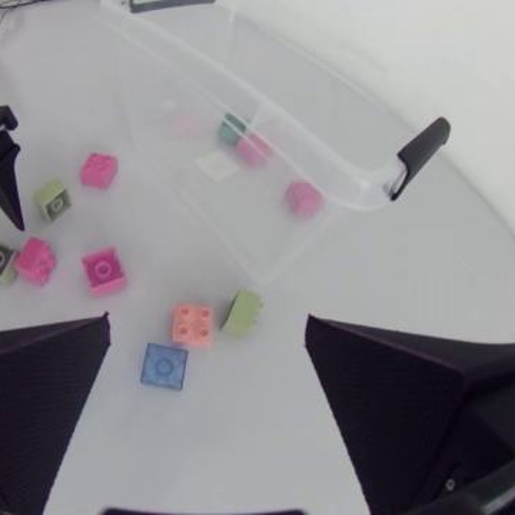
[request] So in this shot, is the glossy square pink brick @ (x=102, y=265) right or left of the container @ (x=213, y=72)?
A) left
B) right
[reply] A)
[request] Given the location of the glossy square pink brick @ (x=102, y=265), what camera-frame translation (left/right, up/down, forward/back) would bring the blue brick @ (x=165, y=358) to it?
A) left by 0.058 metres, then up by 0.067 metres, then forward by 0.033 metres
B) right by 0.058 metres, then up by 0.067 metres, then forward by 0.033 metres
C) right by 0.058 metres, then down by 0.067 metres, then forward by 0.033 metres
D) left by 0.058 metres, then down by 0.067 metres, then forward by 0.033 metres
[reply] A)
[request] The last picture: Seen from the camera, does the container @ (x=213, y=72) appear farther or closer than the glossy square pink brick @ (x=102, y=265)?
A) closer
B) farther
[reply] A)
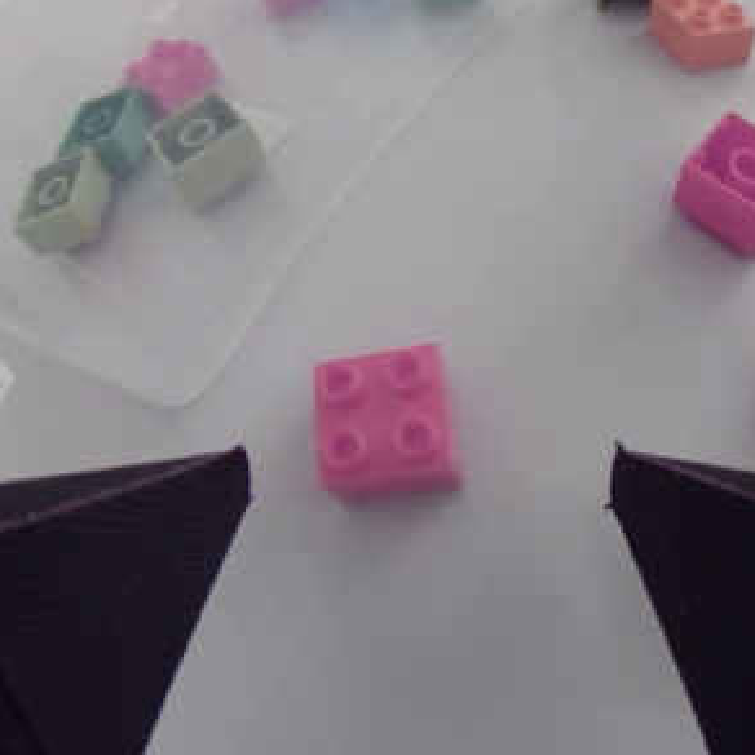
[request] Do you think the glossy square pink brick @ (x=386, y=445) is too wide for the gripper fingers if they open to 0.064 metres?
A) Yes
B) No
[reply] B)
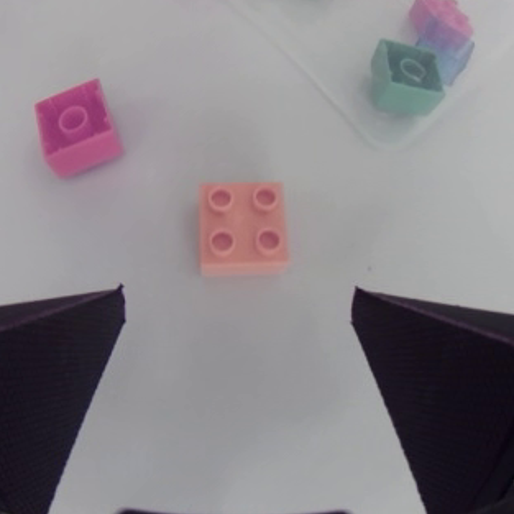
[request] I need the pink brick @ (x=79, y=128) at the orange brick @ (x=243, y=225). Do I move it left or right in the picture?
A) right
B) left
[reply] A)
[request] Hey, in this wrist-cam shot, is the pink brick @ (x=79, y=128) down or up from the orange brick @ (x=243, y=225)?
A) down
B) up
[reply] B)
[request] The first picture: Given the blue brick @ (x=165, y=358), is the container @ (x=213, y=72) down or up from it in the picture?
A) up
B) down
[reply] A)
